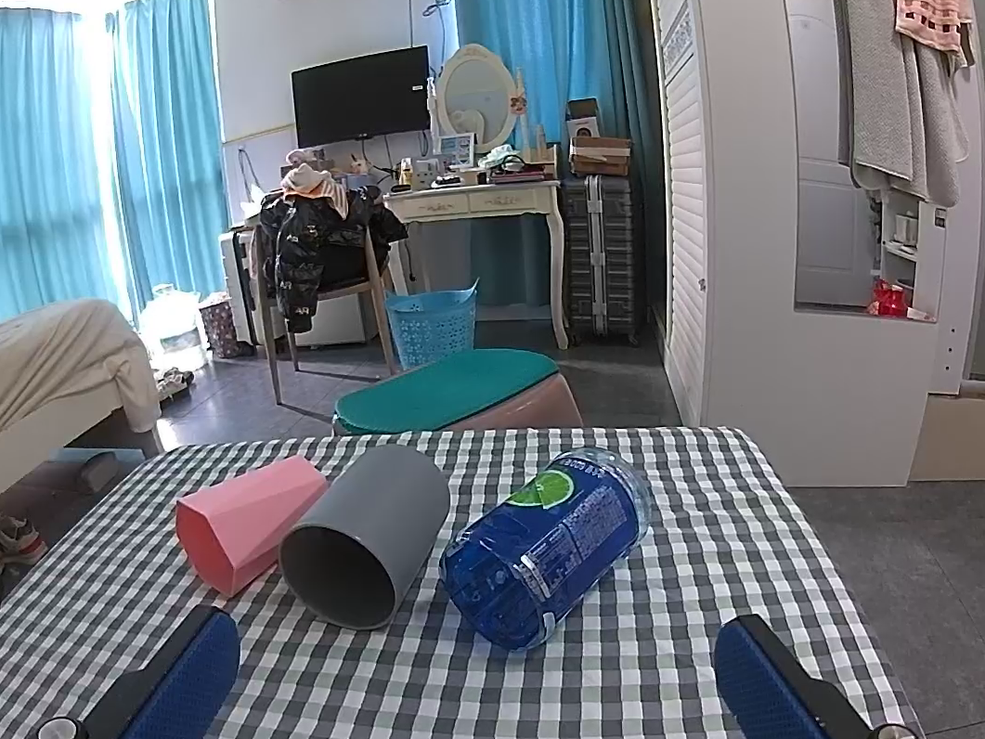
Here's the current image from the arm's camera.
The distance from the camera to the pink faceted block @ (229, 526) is 12.7 in.
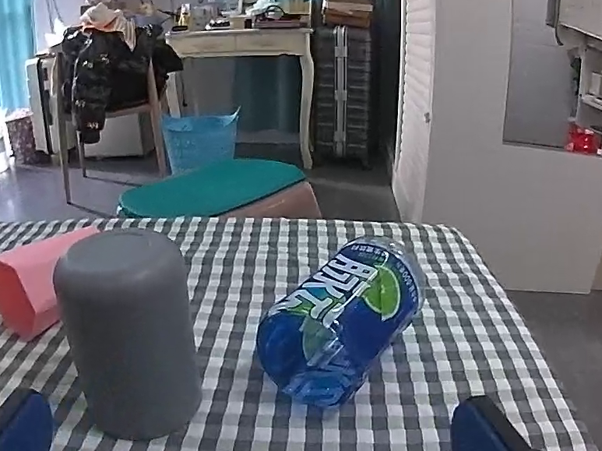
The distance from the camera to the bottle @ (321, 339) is 9.9 in.
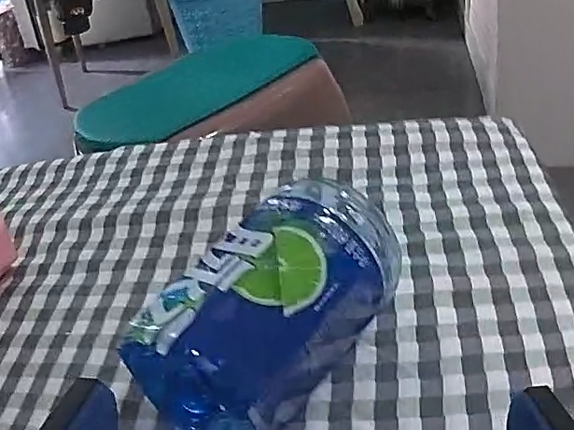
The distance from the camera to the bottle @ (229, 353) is 7.6 in.
